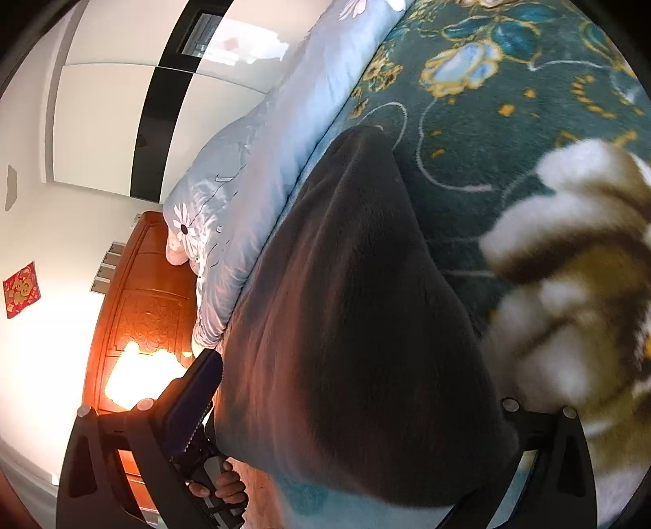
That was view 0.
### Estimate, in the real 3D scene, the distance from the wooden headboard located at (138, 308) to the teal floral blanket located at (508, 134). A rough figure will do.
1352 millimeters

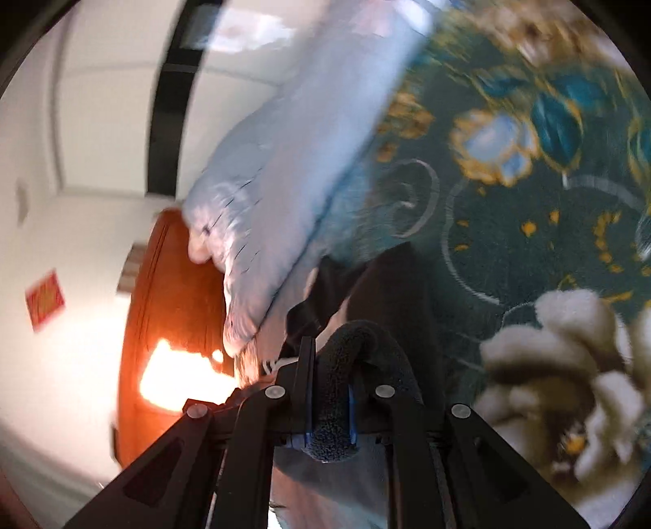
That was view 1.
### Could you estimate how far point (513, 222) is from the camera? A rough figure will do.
117 millimeters

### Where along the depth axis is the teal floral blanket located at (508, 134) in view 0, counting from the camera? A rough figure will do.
83 millimeters

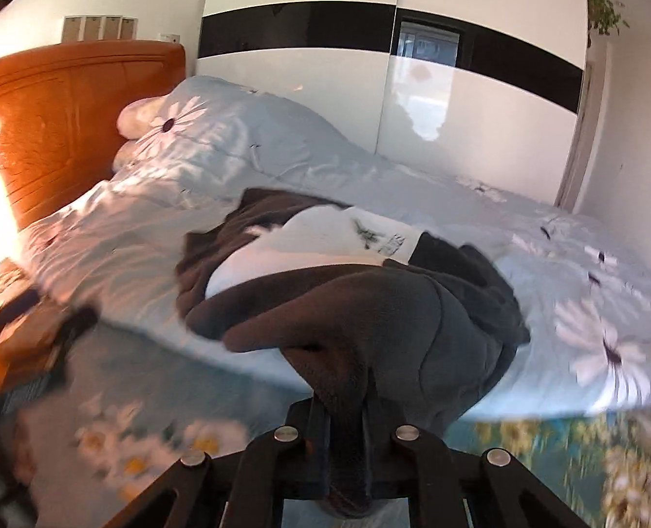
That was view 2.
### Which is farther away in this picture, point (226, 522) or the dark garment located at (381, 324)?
the dark garment located at (381, 324)

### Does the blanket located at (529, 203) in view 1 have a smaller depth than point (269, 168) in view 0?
yes

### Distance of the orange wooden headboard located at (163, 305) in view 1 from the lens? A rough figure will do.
1091 millimeters

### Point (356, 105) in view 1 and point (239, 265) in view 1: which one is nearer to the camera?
point (356, 105) in view 1

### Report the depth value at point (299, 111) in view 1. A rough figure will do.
445 millimeters

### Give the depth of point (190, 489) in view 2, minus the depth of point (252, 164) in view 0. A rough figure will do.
-464 millimeters

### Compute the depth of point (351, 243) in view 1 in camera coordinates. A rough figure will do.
302 millimeters

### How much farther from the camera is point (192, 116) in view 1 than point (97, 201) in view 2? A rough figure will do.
748 millimeters

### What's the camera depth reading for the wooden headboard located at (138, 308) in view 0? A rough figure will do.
966 millimeters

